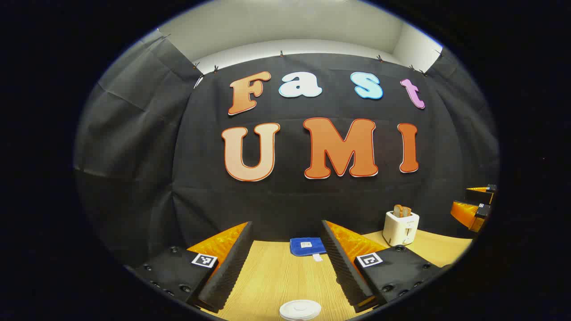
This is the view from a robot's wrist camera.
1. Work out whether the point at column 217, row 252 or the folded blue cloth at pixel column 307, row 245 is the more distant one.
folded blue cloth at pixel column 307, row 245
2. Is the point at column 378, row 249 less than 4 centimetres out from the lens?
no
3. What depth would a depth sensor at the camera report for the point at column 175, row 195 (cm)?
61.4
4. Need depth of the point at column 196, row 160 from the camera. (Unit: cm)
67.8
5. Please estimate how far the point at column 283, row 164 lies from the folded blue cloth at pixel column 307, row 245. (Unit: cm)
46.5
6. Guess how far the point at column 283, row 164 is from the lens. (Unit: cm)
67.1
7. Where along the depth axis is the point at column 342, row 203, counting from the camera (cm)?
61.8
